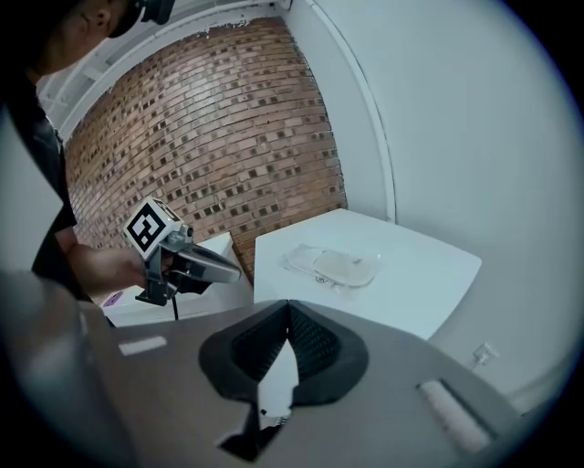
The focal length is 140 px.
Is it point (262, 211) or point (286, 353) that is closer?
point (286, 353)

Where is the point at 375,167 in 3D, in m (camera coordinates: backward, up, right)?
(-0.573, 0.315, 0.406)

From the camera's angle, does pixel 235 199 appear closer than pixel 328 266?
No

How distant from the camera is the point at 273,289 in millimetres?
386

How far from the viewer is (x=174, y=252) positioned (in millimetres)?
155

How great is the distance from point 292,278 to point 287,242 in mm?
264

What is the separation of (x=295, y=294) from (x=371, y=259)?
252 millimetres

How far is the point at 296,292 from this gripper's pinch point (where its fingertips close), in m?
0.268

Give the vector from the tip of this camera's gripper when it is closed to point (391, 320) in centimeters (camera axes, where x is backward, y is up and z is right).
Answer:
(-9.6, -11.4, 19.8)

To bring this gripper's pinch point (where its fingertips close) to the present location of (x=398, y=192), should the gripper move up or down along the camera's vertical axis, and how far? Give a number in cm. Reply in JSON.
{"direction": "up", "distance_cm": 23.2}

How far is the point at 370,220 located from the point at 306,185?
457 mm

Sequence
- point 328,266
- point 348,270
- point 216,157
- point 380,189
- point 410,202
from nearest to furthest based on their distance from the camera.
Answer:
1. point 348,270
2. point 328,266
3. point 410,202
4. point 380,189
5. point 216,157

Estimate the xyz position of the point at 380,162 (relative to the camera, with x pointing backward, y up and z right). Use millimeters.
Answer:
(-525, 321, 406)

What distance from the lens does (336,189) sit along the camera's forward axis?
36.16 inches

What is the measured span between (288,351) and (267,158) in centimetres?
88.7

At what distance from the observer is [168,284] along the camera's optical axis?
0.160m

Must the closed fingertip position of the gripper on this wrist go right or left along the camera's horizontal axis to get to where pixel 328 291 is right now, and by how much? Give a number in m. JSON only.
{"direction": "right", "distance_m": 0.100}

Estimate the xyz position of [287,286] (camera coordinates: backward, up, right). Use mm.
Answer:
(-382, -155, -11)

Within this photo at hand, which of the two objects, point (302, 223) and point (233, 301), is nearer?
point (233, 301)

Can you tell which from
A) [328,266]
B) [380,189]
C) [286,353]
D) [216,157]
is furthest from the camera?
[216,157]

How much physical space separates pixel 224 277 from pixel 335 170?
932 mm

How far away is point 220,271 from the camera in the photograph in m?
0.190

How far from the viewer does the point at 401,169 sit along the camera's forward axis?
44.8 centimetres

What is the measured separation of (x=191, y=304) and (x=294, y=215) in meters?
0.752

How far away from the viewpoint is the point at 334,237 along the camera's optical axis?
58.1cm

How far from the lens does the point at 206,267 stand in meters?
0.177

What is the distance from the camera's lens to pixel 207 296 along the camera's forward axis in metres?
0.437
